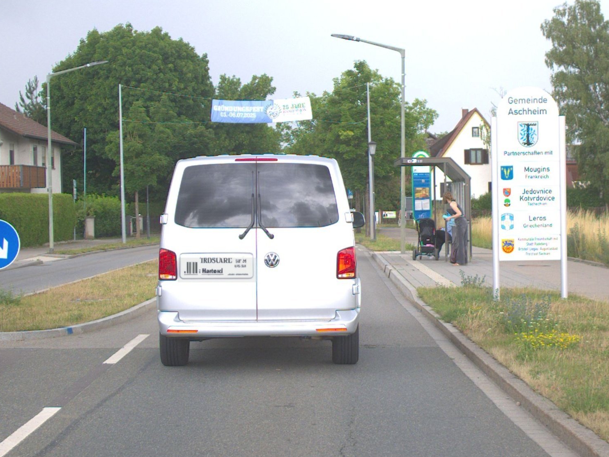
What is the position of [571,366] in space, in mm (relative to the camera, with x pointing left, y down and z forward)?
(-2194, 1128, 11572)

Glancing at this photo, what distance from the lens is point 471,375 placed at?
12.4 meters

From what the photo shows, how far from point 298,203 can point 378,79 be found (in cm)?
5424

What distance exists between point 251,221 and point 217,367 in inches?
54.0

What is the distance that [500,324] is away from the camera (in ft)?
50.5

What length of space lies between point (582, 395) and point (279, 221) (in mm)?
3558

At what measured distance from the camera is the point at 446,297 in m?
20.4

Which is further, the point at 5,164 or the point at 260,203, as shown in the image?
the point at 5,164

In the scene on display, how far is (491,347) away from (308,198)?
2.68 meters

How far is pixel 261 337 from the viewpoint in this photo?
39.5ft

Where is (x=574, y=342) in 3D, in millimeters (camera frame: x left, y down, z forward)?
(-2476, 1041, 12870)

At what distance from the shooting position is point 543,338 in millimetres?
13628

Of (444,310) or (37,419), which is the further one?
(444,310)

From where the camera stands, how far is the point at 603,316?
16496 millimetres

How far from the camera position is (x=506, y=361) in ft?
41.4

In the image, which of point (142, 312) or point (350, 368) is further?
point (142, 312)

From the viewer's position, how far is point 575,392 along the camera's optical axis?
968 cm

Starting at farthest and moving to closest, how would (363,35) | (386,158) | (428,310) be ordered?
1. (386,158)
2. (363,35)
3. (428,310)

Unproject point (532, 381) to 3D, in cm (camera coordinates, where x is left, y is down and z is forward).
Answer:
(-181, 121, 1116)

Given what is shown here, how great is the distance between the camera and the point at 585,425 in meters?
9.07

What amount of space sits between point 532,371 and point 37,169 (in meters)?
65.0

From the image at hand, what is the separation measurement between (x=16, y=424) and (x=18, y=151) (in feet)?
224

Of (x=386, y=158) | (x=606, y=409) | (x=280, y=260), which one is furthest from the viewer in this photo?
(x=386, y=158)
